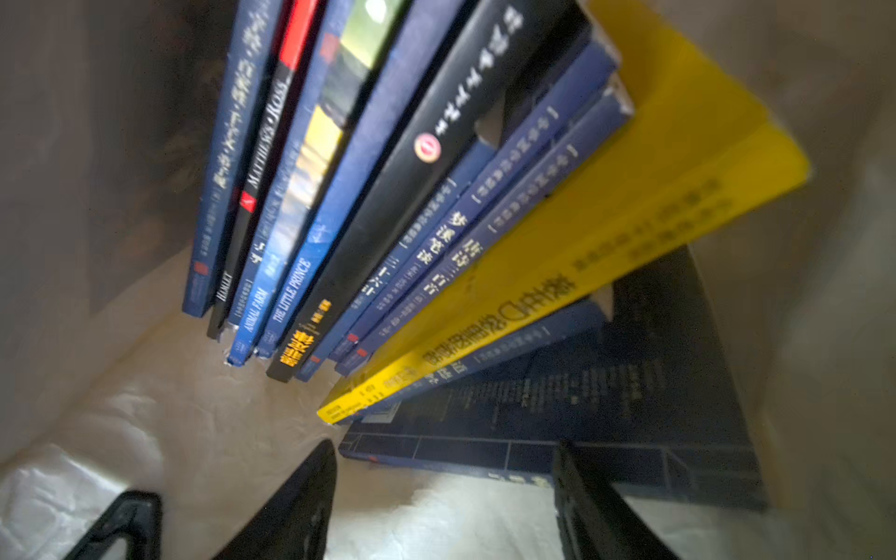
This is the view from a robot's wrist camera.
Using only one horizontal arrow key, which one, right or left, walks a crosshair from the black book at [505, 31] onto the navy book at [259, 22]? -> left
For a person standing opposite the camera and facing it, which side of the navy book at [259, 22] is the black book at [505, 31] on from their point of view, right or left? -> left
